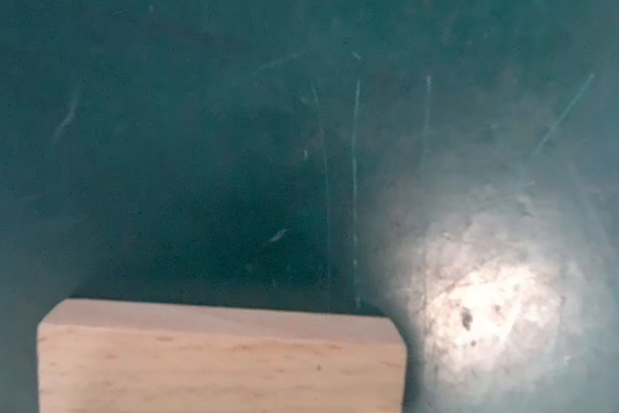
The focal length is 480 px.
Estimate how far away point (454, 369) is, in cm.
10.9
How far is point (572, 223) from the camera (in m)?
0.103
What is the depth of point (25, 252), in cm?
11.0
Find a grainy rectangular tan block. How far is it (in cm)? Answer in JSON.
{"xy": [232, 380], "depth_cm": 9.5}
